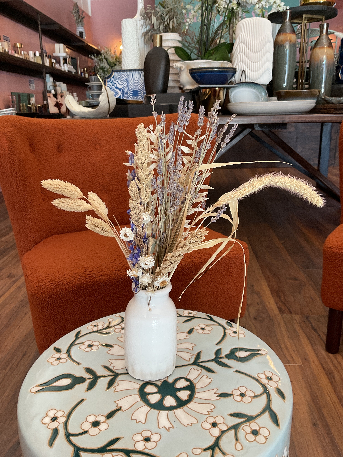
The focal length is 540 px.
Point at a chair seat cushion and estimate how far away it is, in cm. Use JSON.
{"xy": [106, 282], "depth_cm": 128.4}
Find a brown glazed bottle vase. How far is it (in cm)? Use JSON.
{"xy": [284, 55], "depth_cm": 214.6}
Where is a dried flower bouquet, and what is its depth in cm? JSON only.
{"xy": [172, 197], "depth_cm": 92.4}
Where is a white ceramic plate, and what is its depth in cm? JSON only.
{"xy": [272, 107], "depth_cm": 190.7}
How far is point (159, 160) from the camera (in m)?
0.936
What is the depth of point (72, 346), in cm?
104.4
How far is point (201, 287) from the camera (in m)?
1.345
